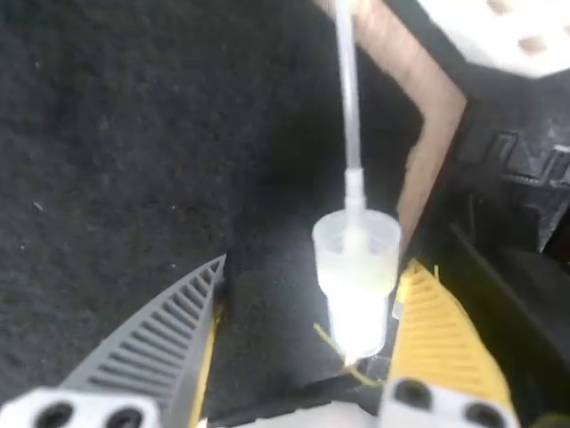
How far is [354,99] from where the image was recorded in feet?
0.416

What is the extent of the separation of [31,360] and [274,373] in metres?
0.098

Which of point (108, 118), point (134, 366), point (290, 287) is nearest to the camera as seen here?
point (134, 366)

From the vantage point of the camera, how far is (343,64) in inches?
4.76

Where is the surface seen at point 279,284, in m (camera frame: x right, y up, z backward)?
(0.001, -0.029, -0.157)

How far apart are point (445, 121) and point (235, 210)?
0.076 m

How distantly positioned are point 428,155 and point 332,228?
0.152ft

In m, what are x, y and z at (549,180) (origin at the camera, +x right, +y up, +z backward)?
(0.099, 0.010, -0.147)

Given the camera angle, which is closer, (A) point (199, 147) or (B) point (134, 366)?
(B) point (134, 366)

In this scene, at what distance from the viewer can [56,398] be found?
73 mm

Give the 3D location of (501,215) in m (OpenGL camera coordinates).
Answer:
(0.082, -0.002, -0.148)

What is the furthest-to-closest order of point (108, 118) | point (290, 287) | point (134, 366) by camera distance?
1. point (290, 287)
2. point (108, 118)
3. point (134, 366)

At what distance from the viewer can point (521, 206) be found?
5.88 inches

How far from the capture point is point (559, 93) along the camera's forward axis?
13.4 cm

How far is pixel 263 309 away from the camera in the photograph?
16.2 centimetres

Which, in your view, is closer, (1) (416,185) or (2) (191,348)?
(2) (191,348)

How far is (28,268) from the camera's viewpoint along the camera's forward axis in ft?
0.464

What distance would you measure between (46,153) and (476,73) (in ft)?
0.449

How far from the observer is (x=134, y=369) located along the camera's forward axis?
87mm

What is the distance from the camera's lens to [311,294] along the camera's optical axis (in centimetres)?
16.1

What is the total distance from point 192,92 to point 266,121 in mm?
24

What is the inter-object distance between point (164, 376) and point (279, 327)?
0.285 ft
